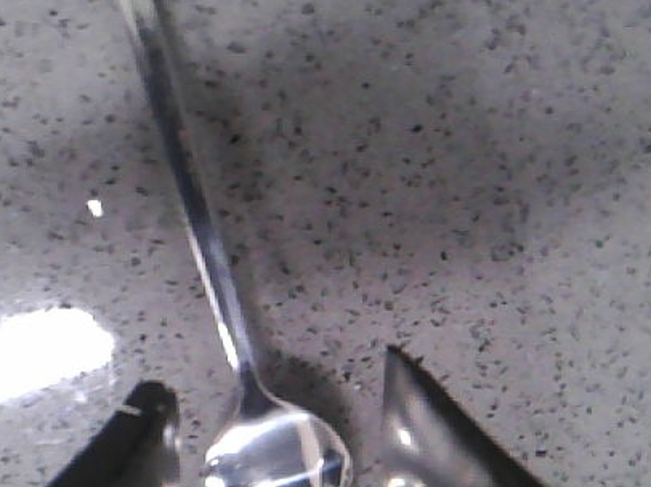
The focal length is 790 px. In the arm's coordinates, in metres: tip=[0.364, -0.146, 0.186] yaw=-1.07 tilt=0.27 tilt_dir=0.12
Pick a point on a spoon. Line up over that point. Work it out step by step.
Spoon: at (246, 401)
Where the gripper would land: (255, 319)
Offset right in the image ≈ -0.003 m
Offset up in the image ≈ -0.020 m
Image right, in the arm's axes = (cos(yaw), sin(yaw)) = (cos(-1.07), sin(-1.07)) = (0.480, -0.877)
Image up, in the arm's axes = (-sin(yaw), cos(yaw)) = (0.877, 0.480)
Move = offset right · image right + offset up · image up = -0.003 · (0.480, -0.877) + (-0.020) · (0.877, 0.480) = (-0.019, -0.007) m
New position = tip + move = (0.364, -0.146) + (-0.019, -0.007) = (0.345, -0.153) m
Distance to move = √((-0.019)² + (-0.007)²) = 0.02025 m
Lined up before the move (within 0.02 m)? 0.02025 ≥ 0.02, so no
